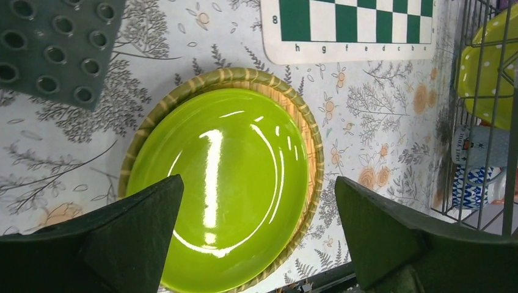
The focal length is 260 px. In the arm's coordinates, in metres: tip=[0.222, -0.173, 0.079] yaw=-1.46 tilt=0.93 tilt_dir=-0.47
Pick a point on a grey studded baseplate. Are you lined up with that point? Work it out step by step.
Grey studded baseplate: pixel (58, 33)
Going straight down, the gripper lands at: (211, 165)
Offset right in the picture ≈ -0.085 m
Offset up in the picture ≈ 0.080 m
Picture right, in the arm's axes = (cos(yaw), sin(yaw)) = (cos(-1.46), sin(-1.46)) = (0.111, -0.994)
Picture up, in the arm's axes = (-sin(yaw), cos(yaw)) = (0.994, 0.111)
Move = offset right * picture right + offset up * picture up = -0.085 * (0.111, -0.994) + 0.080 * (0.994, 0.111) = (0.070, 0.093) m
Target = tip + move = (0.222, -0.173) + (0.070, 0.093) = (0.292, -0.080) m
Distance to move = sqrt(0.070^2 + 0.093^2) = 0.116 m
Lined up (within 0.02 m)? 0.116 >= 0.02, so no
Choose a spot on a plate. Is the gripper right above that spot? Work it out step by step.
Plate: pixel (225, 141)
Going straight down, the gripper lands at: (211, 165)
Offset right in the picture ≈ 0.011 m
Offset up in the picture ≈ 0.018 m
Picture right, in the arm's axes = (cos(yaw), sin(yaw)) = (cos(-1.46), sin(-1.46)) = (0.111, -0.994)
Picture up, in the arm's axes = (-sin(yaw), cos(yaw)) = (0.994, 0.111)
Move = offset right * picture right + offset up * picture up = 0.011 * (0.111, -0.994) + 0.018 * (0.994, 0.111) = (0.019, -0.009) m
Target = tip + move = (0.222, -0.173) + (0.019, -0.009) = (0.241, -0.182) m
Distance to move = sqrt(0.019^2 + (-0.009)^2) = 0.021 m
Lined up (within 0.02 m)? 0.021 >= 0.02, so no
